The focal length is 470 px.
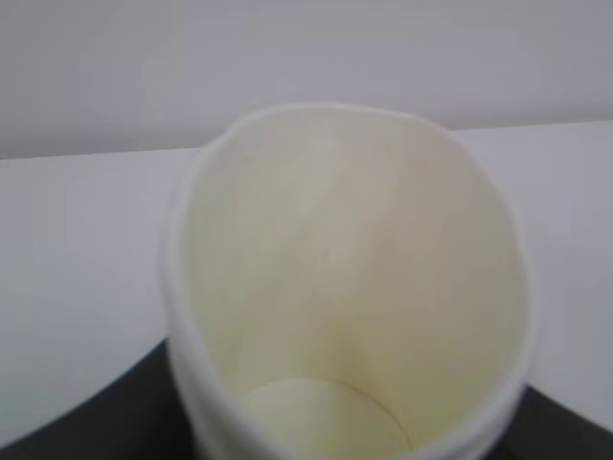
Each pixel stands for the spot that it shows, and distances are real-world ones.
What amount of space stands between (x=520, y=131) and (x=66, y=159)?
0.975 ft

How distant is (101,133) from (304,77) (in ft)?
0.446

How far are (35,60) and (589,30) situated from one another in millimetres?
371

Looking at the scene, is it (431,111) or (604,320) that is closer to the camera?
(604,320)

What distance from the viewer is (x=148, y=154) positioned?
28.0 centimetres

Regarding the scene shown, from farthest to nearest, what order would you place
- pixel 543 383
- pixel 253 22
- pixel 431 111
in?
pixel 431 111, pixel 253 22, pixel 543 383

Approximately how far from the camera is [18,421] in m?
0.127

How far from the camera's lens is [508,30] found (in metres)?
0.330

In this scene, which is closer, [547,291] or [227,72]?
[547,291]

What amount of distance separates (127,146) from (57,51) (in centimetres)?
6.8

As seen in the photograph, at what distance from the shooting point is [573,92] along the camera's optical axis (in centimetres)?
37.6

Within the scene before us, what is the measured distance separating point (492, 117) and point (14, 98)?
1.085ft

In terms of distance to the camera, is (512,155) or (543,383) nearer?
(543,383)

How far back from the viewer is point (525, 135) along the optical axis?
0.331 meters

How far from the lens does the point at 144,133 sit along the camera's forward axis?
310 millimetres

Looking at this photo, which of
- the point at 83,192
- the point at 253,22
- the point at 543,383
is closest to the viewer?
the point at 543,383

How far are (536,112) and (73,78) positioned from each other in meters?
0.336

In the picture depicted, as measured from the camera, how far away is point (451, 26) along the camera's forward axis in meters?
0.318

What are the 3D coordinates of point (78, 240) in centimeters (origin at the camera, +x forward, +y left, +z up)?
(19.9, 9.6, -1.1)

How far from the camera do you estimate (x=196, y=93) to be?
0.994 feet

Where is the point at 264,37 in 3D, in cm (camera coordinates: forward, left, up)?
(29.3, 2.6, 10.9)

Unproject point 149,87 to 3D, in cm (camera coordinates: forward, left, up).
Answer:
(29.4, 9.7, 7.9)

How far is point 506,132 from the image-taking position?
1.095 feet
